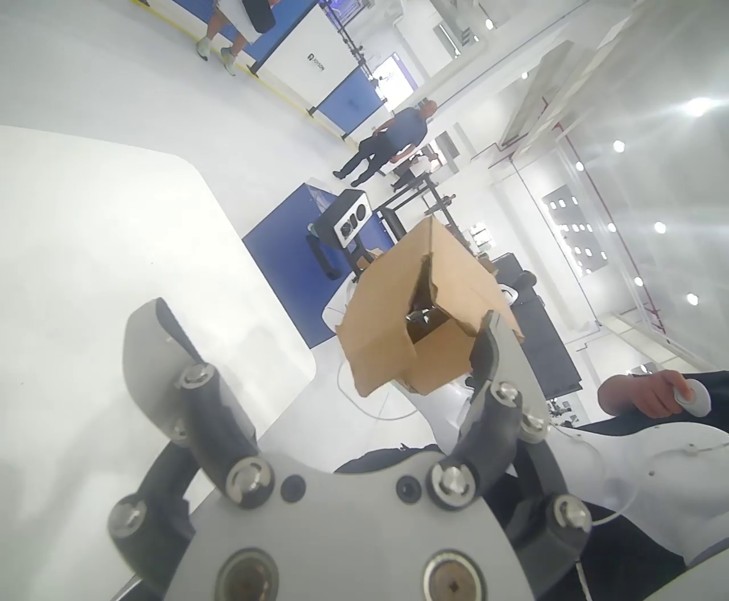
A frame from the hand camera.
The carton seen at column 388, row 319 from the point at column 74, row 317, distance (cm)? 40.8 centimetres
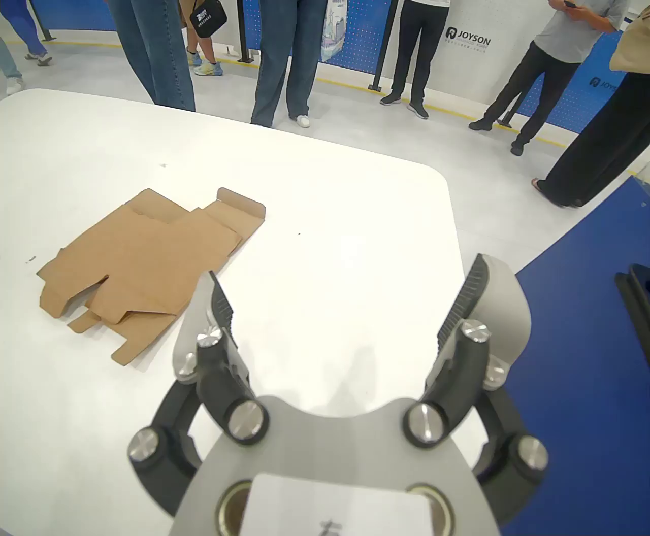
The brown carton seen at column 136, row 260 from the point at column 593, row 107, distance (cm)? 367.6 centimetres
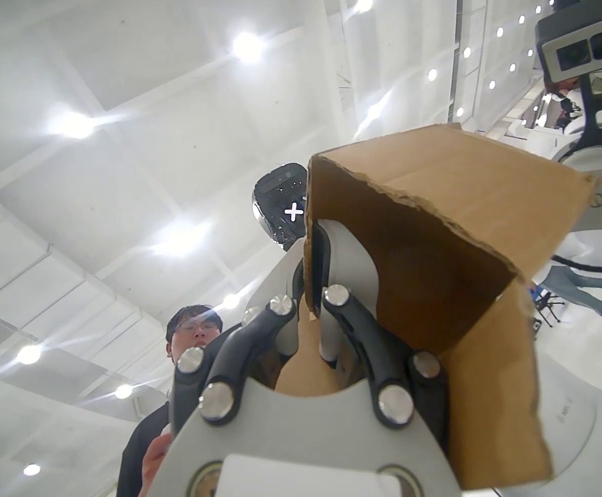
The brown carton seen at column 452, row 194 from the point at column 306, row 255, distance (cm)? 6.0 centimetres
